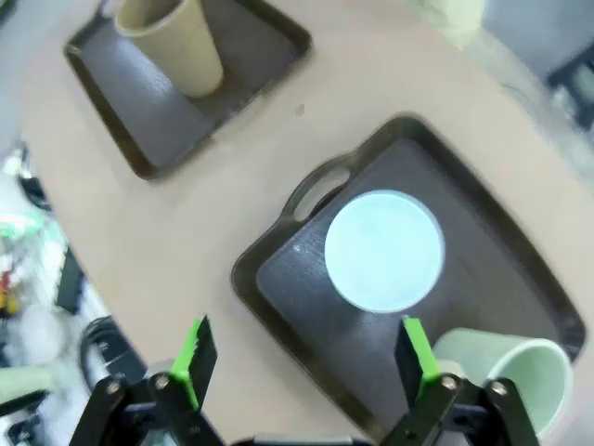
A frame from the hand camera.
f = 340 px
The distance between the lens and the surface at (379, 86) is 39 cm.
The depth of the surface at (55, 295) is 53 cm.
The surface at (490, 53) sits 130 cm from the camera.
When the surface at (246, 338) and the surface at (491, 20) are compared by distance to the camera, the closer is the surface at (246, 338).
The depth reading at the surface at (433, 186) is 37 cm.
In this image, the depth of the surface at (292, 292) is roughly 37 cm.
